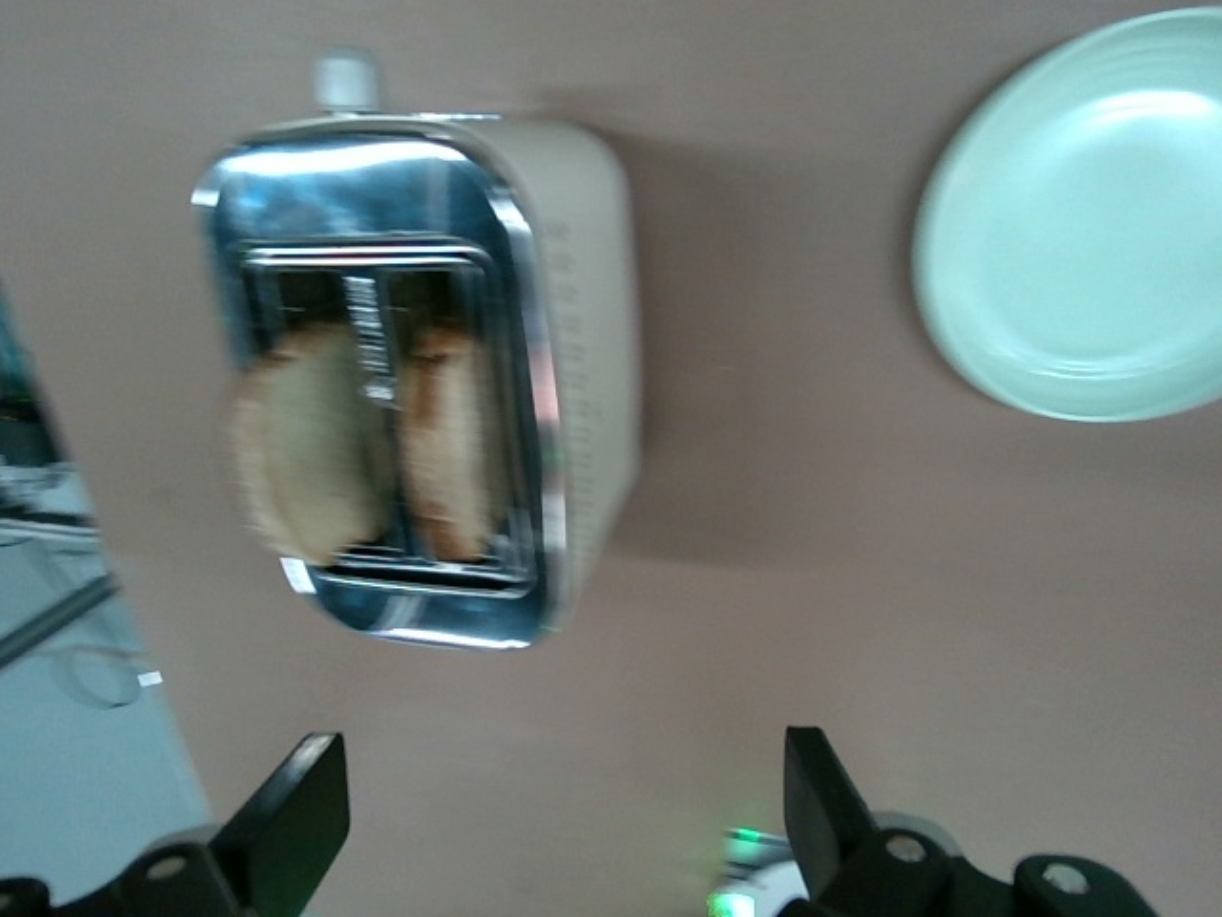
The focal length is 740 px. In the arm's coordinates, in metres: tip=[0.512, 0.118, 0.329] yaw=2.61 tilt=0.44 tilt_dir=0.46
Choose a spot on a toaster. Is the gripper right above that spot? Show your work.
Toaster: pixel (379, 224)
Where the gripper would land: (732, 333)
Offset right in the image: about -0.122 m
Offset up in the image: about 0.089 m
Image right, in the arm's axes = (cos(yaw), sin(yaw)) = (cos(2.61), sin(2.61)) = (-0.862, 0.507)
Image up, in the arm's axes = (-sin(yaw), cos(yaw)) = (-0.507, -0.862)
Move = offset right * image right + offset up * image up = -0.122 * (-0.862, 0.507) + 0.089 * (-0.507, -0.862) = (0.060, -0.139) m
Target = tip + move = (0.512, 0.118) + (0.060, -0.139) = (0.572, -0.021) m
Length of the move = sqrt(0.060^2 + (-0.139)^2) = 0.151 m
Lined up (within 0.02 m)? 0.151 >= 0.02, so no
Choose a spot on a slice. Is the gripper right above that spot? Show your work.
Slice: pixel (316, 467)
Where the gripper would land: (732, 333)
Offset right in the image: about -0.161 m
Offset up in the image: about -0.011 m
Image right, in the arm's axes = (cos(yaw), sin(yaw)) = (cos(2.61), sin(2.61)) = (-0.862, 0.507)
Image up, in the arm's axes = (-sin(yaw), cos(yaw)) = (-0.507, -0.862)
Move = offset right * image right + offset up * image up = -0.161 * (-0.862, 0.507) + (-0.011) * (-0.507, -0.862) = (0.144, -0.072) m
Target = tip + move = (0.512, 0.118) + (0.144, -0.072) = (0.656, 0.046) m
Length of the move = sqrt(0.144^2 + (-0.072)^2) = 0.161 m
Lined up (within 0.02 m)? 0.161 >= 0.02, so no
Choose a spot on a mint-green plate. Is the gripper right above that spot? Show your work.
Mint-green plate: pixel (1066, 247)
Where the gripper would land: (732, 333)
Offset right in the image: about 0.175 m
Offset up in the image: about 0.057 m
Image right, in the arm's axes = (cos(yaw), sin(yaw)) = (cos(2.61), sin(2.61)) = (-0.862, 0.507)
Image up, in the arm's axes = (-sin(yaw), cos(yaw)) = (-0.507, -0.862)
Move = offset right * image right + offset up * image up = 0.175 * (-0.862, 0.507) + 0.057 * (-0.507, -0.862) = (-0.180, 0.040) m
Target = tip + move = (0.512, 0.118) + (-0.180, 0.040) = (0.332, 0.158) m
Length of the move = sqrt((-0.180)^2 + 0.040^2) = 0.184 m
Lined up (within 0.02 m)? 0.184 >= 0.02, so no
